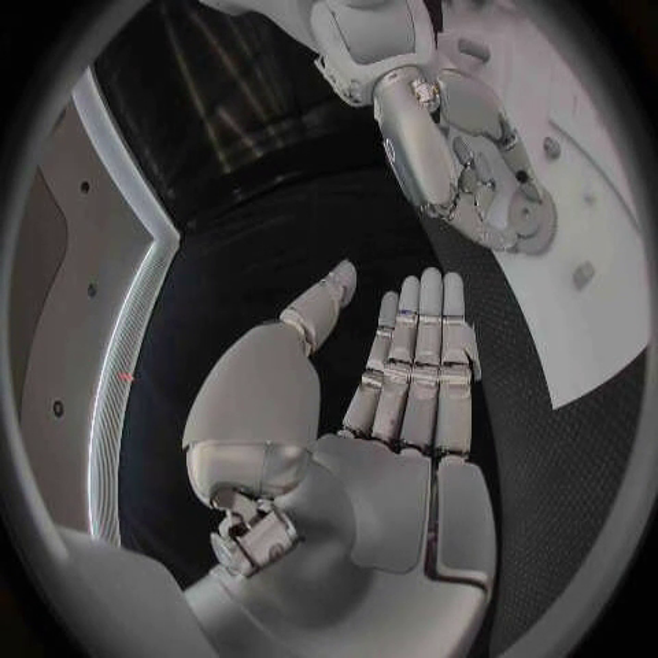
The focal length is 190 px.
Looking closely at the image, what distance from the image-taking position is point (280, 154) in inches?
45.96

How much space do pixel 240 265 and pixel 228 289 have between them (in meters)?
0.15

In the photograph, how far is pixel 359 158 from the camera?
1.23 meters

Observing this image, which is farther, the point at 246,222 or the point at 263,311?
the point at 246,222

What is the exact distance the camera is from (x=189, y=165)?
1.03 metres

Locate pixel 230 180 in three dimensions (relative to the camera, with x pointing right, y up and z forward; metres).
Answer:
(-0.850, 1.001, 1.243)

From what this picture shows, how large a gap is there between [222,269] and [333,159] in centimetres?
106.0

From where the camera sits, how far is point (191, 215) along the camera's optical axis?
135.6 cm

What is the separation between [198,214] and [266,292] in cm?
129.3

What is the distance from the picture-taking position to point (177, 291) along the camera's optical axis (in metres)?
1.10

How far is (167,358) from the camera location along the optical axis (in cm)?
85.1

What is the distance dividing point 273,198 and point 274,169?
0.20m

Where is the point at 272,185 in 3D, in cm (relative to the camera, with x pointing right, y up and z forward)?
(-50.4, 96.5, 134.9)

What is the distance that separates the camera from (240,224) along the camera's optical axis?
127.0cm

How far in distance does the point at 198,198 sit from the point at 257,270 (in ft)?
3.56

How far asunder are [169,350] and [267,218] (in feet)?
3.17

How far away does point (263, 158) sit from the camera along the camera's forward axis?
1171 millimetres

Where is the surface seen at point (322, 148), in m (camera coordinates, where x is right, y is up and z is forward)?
(-0.069, 1.098, 1.167)

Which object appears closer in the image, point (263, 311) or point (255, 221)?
point (263, 311)

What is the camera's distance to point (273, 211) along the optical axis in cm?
122.8

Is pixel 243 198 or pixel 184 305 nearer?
pixel 184 305
